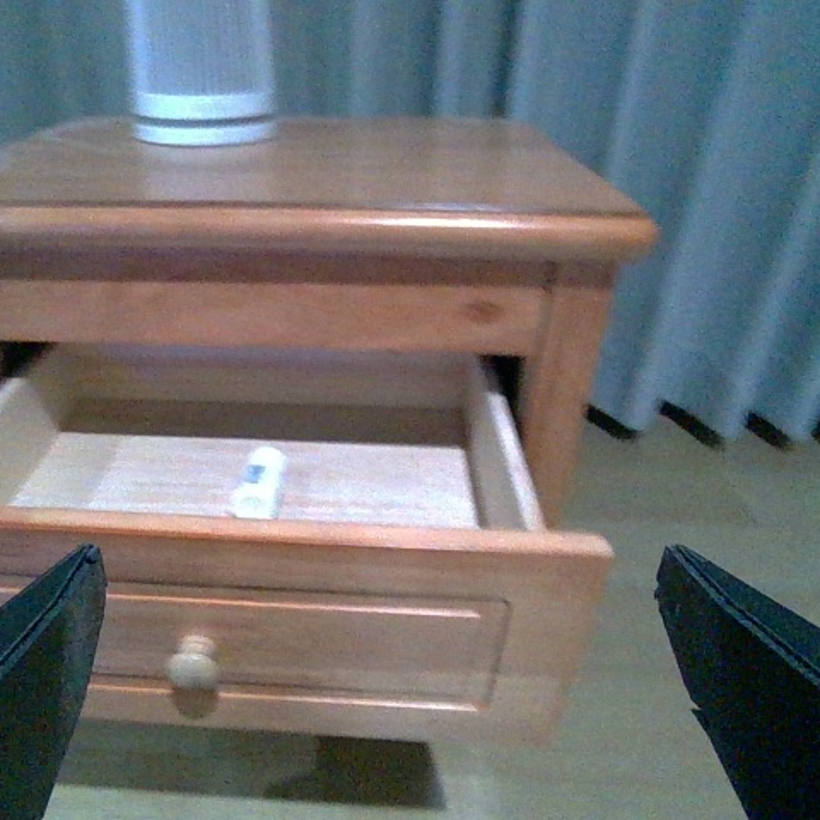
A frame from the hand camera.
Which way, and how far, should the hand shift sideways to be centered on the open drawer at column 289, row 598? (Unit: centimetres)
2.3 centimetres left
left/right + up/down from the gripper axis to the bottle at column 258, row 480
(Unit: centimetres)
5.3 centimetres left; 20.7 centimetres down
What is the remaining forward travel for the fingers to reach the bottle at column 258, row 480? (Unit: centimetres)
~31.4 centimetres
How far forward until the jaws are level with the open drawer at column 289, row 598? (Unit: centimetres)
~14.6 centimetres
